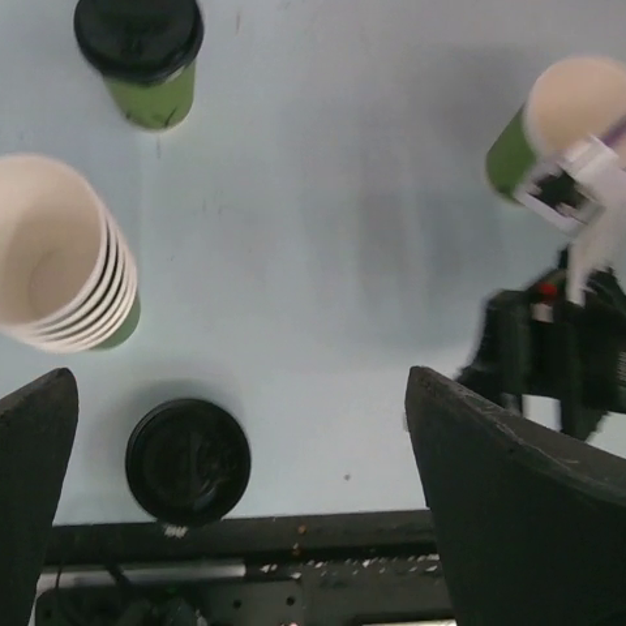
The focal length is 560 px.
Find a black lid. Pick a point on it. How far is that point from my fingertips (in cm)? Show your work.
Where the fingertips would meet: pixel (241, 382), depth ≈ 14.9 cm
Black lid: pixel (188, 457), depth ≈ 42.2 cm
Forward = object depth − fingertip depth = 42.2 − 14.9 = 27.3 cm
Right of the fingertips ≈ -4.2 cm
Down from the fingertips ≈ 8.9 cm
Total distance = √(forward² + right² + down²) = √(27.3² + (-4.2)² + 8.9²) = 29.0 cm
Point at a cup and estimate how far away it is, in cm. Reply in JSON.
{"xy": [587, 90], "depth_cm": 40.9}
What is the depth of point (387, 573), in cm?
43.4
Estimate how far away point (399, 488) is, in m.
0.45
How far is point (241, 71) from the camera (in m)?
0.50
